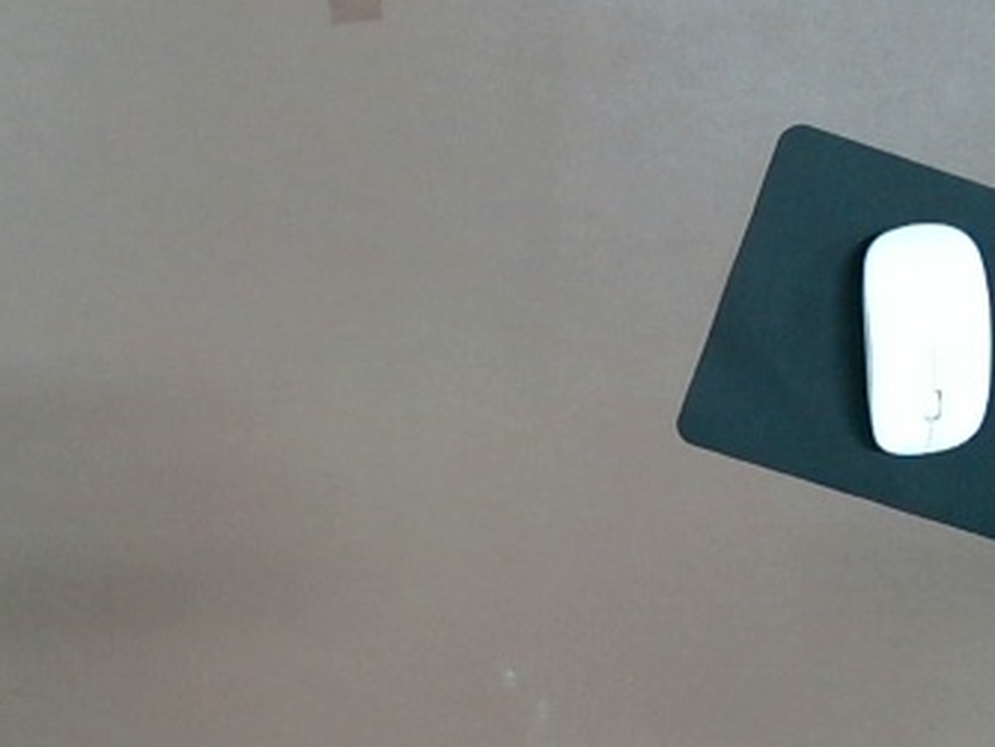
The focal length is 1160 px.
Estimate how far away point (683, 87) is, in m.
0.545
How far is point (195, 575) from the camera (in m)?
0.595
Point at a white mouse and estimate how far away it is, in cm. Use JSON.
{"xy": [927, 302], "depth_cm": 54.4}
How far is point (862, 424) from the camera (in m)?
0.577
